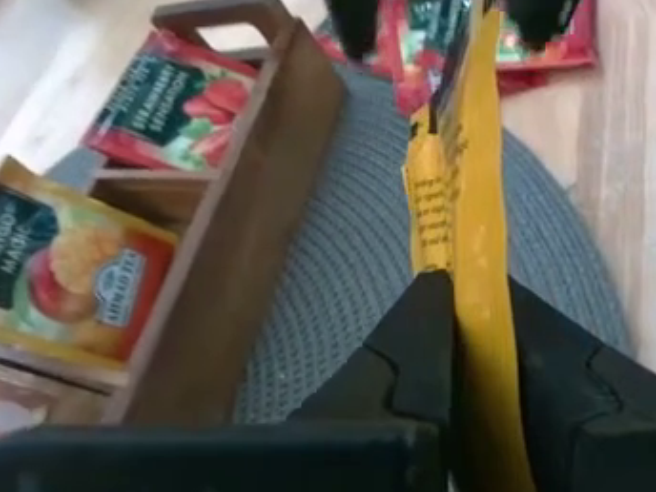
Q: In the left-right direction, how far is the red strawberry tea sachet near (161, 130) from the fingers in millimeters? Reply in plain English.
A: The left-right offset of the red strawberry tea sachet near (161, 130) with respect to the end effector is 111 mm left.
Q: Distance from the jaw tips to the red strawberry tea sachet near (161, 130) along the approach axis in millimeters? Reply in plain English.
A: To be level with the red strawberry tea sachet near (161, 130), the gripper must still advance 155 mm.
